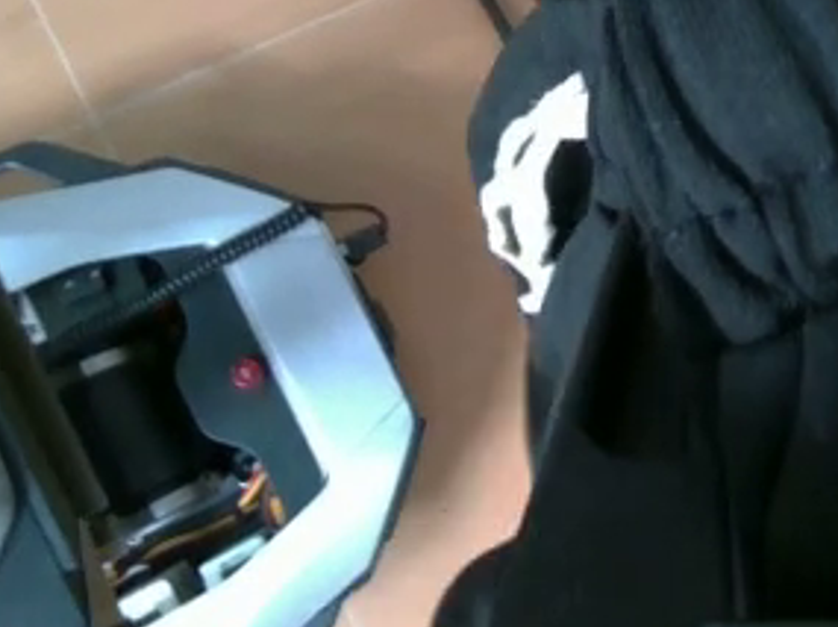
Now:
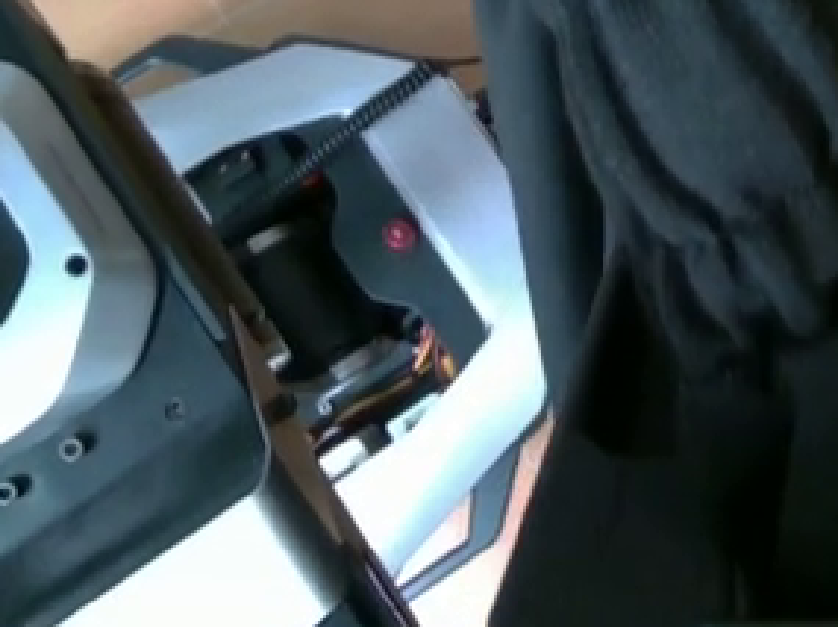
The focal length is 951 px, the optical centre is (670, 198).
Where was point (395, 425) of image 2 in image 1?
[210, 568]
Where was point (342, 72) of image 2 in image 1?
[213, 202]
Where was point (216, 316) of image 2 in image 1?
[66, 540]
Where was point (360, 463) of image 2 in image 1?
[165, 611]
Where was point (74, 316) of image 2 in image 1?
out of view
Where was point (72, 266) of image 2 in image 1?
out of view
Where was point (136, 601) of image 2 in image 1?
out of view
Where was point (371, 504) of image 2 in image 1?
out of view
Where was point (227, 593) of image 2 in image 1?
out of view
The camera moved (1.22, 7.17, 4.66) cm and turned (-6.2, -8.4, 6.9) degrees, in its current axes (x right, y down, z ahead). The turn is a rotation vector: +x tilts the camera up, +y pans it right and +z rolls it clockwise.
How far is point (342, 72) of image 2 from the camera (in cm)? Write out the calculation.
Match in image 1: (213, 202)
Lens distortion: small
With the camera's turn undone = (213, 202) rotated by (6.2, 8.4, -6.9) degrees = (371, 145)
Parallax in y = 145 - 72 = 73 px
Pixels from centre = 145 - 198 = -53 px
Depth = (focal length * move down - pixels from centre * move ahead) / parallax = (951 * 7.17 - (-53) * 4.66) / 73 = (6818.67 - (-246.98)) / 73 = 7065.65 / 73 = 96.8 cm
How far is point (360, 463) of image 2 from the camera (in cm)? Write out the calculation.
Match in image 1: (165, 611)
Lens distortion: small
With the camera's turn undone = (165, 611) rotated by (6.2, 8.4, -6.9) degrees = (389, 517)
Parallax in y = 517 - 463 = 54 px
Pixels from centre = 517 - 198 = 319 px
Depth = (focal length * move down - pixels from centre * move ahead) / parallax = (951 * 7.17 - 319 * 4.66) / 54 = (6818.67 - 1486.54) / 54 = 5332.13 / 54 = 98.7 cm
